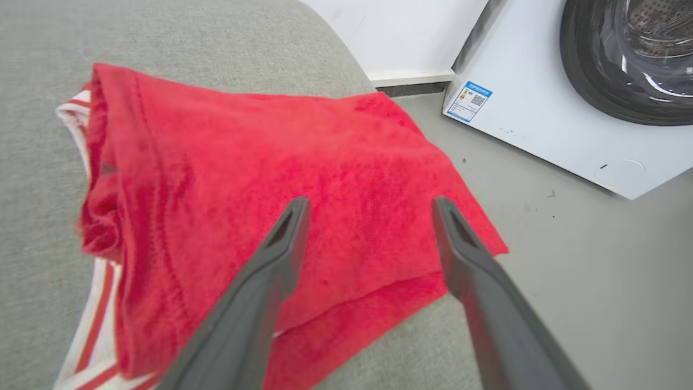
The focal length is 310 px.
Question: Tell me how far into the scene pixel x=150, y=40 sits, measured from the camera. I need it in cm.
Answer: about 23.2 centimetres

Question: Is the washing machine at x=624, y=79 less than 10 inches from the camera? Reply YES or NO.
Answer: NO

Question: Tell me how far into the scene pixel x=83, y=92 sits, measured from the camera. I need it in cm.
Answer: about 16.9 centimetres

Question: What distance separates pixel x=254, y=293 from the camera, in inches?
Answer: about 2.9 inches

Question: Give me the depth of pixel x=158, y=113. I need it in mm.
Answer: about 155 millimetres

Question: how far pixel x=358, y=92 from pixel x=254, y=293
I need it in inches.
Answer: about 9.3 inches

